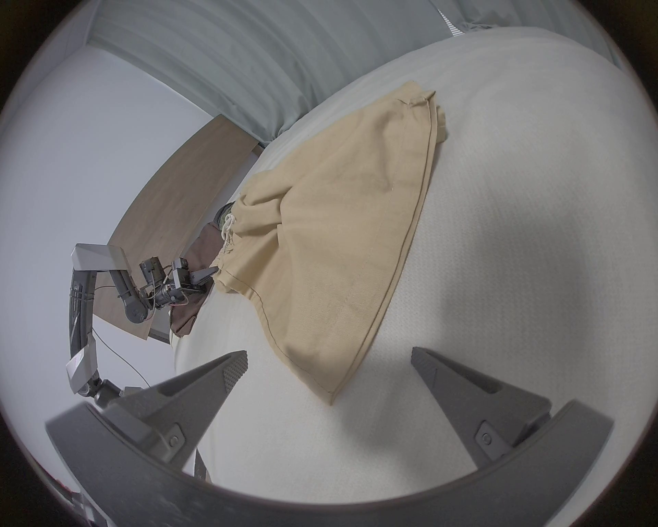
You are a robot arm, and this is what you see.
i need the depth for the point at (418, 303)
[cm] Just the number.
8.4
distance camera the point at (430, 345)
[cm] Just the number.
7.0
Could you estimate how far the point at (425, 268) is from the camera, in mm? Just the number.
89
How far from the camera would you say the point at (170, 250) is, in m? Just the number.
0.738
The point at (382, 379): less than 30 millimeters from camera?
no
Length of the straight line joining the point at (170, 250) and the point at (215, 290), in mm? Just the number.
705
